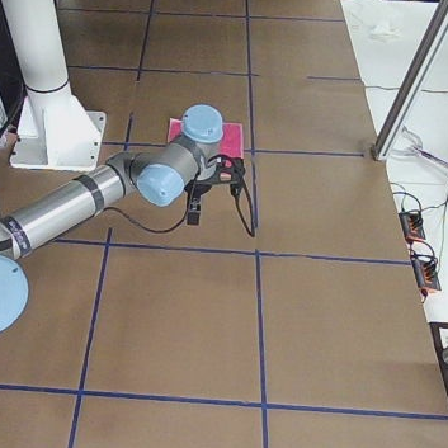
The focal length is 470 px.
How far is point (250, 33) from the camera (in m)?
1.86
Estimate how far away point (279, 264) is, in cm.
122.0
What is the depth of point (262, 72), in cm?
170.9
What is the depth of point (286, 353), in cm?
107.6
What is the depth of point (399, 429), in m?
0.98
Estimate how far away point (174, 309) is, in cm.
114.5
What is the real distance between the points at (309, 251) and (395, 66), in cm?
115.1
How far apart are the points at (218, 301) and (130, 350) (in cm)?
25.0
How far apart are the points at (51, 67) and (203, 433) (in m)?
0.97
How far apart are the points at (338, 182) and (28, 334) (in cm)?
97.2
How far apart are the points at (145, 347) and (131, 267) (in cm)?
22.9
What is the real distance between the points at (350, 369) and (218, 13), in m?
1.58
